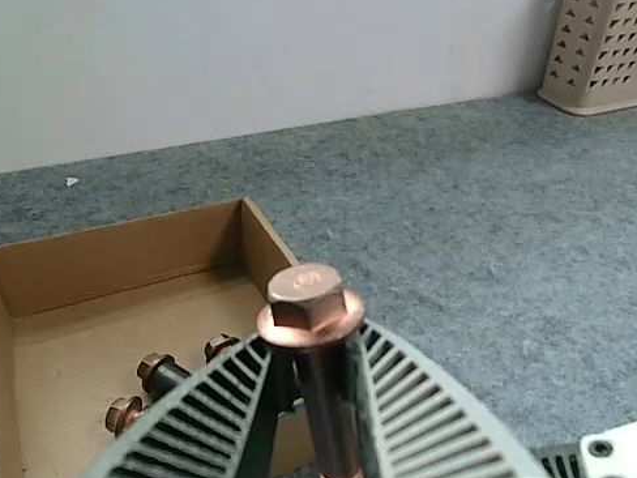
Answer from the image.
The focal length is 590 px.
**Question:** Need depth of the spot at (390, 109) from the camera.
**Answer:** 0.562 m

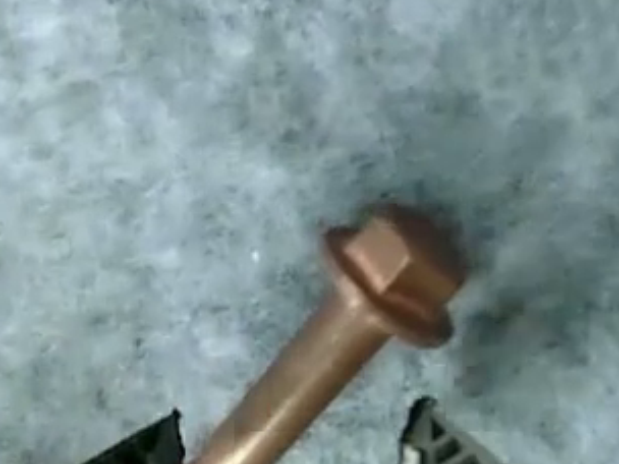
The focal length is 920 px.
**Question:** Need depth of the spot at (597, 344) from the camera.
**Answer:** 0.127 m

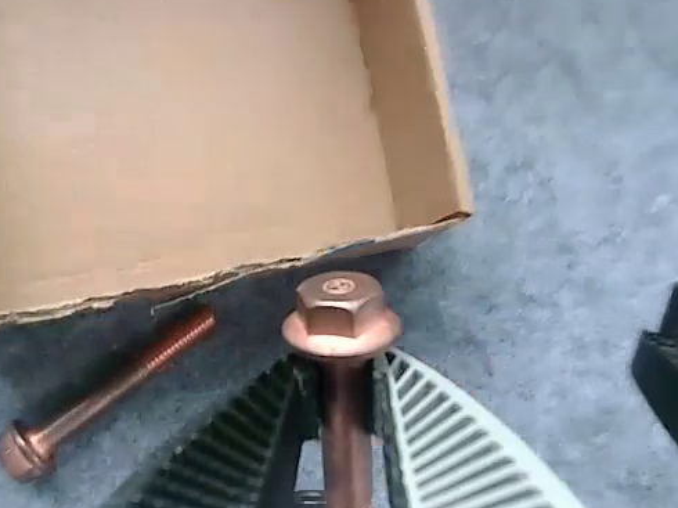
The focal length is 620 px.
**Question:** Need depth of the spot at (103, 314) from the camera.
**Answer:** 0.208 m

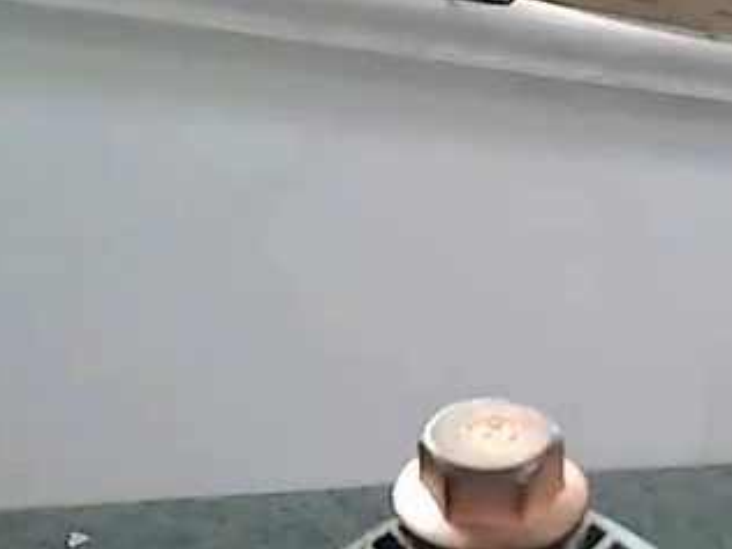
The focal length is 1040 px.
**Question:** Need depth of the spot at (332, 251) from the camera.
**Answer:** 0.523 m

